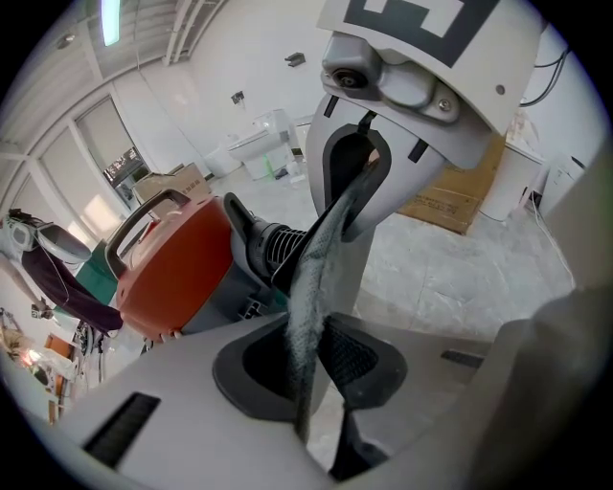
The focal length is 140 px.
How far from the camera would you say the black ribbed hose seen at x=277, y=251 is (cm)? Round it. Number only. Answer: 13
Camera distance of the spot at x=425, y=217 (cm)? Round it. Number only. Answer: 55
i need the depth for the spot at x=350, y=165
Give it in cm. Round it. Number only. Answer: 12
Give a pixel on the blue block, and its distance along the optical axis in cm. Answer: not in frame
